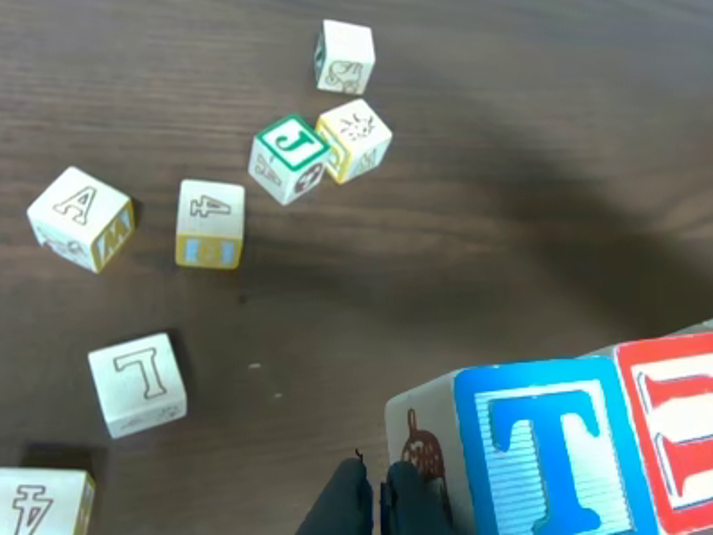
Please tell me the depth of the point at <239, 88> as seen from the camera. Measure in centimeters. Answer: Around 34.9 cm
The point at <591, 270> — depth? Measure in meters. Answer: Around 0.357 m
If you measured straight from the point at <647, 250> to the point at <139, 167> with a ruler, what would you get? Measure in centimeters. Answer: Around 31.6 cm
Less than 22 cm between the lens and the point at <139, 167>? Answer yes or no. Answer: No
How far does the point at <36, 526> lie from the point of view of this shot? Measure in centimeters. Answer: Around 19.5 cm
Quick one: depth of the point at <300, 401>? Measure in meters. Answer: Around 0.270 m
